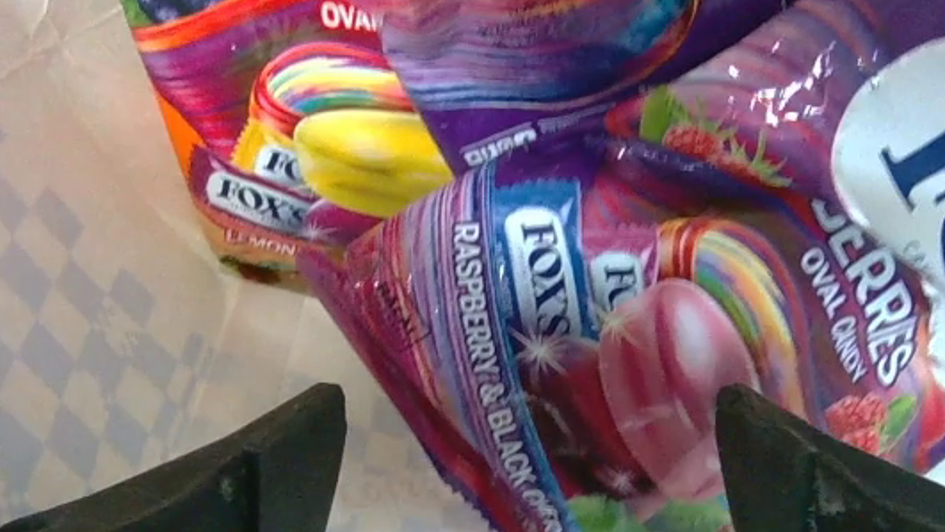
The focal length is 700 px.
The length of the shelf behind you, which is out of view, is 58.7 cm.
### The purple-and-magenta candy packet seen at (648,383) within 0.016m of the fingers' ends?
no

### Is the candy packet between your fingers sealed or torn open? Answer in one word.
Sealed

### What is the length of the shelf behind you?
The shelf behind me is 58.7 cm long.

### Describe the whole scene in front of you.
Several shiny, colourful Fox's candy packets lie overlapping on a pale brown surface with a faded diamond pattern. They are mostly purple and magenta, with one showing orange and yellow. Two dark gripper fingers reach in from the bottom of the view.

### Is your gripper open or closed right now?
My gripper is open, with its two fingers spread apart.

